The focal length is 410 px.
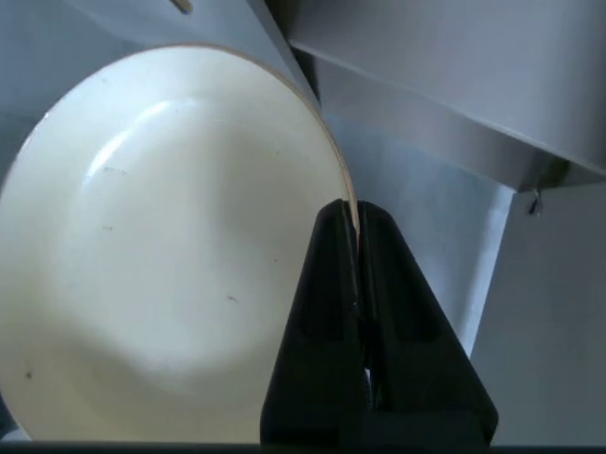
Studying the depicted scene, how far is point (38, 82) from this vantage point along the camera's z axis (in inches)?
28.20

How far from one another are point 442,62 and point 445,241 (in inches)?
19.24

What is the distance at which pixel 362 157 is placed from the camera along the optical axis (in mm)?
858

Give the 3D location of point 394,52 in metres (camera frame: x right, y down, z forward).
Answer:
(0.100, -0.190, 0.442)

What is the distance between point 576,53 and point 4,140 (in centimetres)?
83.6

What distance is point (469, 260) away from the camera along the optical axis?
846 millimetres

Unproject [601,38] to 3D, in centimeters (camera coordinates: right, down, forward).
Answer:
(30.2, -19.1, 40.0)

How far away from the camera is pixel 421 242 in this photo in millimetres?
857

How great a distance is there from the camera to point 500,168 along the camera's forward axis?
2.188ft

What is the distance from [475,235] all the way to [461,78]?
0.480 metres

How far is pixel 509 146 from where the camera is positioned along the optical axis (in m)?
0.645

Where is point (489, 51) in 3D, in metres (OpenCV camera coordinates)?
(0.196, -0.186, 0.424)

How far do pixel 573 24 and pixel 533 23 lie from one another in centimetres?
3.9

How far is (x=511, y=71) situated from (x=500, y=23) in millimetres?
51

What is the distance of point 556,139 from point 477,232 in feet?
1.432

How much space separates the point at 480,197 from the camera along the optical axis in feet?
2.700

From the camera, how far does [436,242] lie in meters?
0.854

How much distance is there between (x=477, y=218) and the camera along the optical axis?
0.829m
